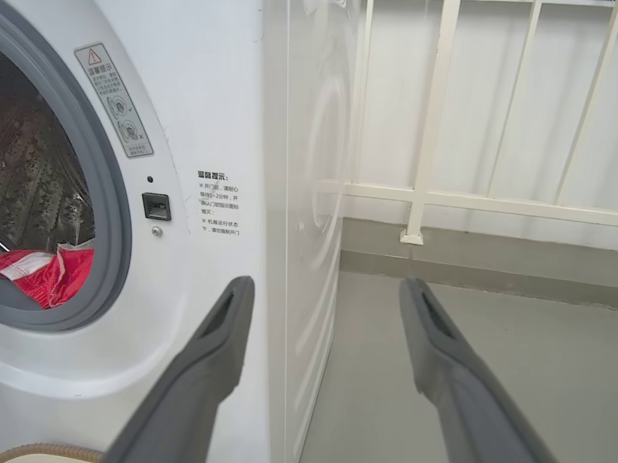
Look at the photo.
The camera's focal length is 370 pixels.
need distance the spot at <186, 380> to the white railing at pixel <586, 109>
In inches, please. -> 45.0 inches
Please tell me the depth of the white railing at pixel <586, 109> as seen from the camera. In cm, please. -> 89.4 centimeters
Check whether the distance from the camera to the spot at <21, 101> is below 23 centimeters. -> No
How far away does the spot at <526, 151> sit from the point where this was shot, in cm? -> 104.0 centimeters
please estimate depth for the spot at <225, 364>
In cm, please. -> 8.1 centimeters
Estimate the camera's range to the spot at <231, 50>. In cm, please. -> 21.2 centimeters
